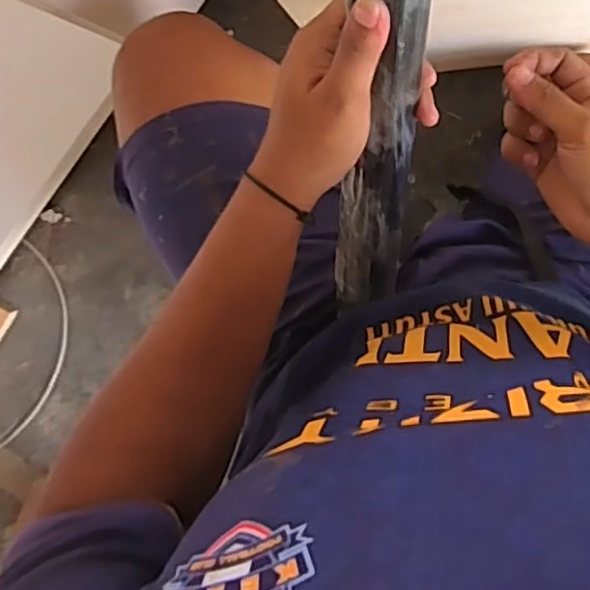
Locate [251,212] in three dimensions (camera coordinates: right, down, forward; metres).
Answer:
(-0.021, -0.047, 0.352)

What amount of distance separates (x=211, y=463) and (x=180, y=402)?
3.9 cm

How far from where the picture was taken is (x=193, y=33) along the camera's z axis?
533mm

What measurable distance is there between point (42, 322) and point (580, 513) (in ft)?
2.770

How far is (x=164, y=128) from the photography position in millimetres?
529

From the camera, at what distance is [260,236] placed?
0.354 meters

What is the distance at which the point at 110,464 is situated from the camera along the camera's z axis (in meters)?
0.384

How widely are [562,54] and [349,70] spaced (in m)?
0.146

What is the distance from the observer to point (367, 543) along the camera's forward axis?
234 millimetres

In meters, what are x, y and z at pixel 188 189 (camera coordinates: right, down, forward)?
(-0.081, -0.091, 0.538)

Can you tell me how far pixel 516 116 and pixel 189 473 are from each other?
0.903 feet

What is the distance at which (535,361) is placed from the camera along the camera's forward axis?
1.134 ft

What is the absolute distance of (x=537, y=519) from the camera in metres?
0.223

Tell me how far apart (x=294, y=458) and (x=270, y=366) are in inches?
9.59

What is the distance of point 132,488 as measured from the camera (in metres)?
0.380

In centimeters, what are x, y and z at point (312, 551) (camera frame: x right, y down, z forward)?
(1.0, 8.3, 23.9)

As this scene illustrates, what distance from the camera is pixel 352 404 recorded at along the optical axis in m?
0.342

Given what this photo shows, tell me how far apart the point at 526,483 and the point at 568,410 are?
51 millimetres
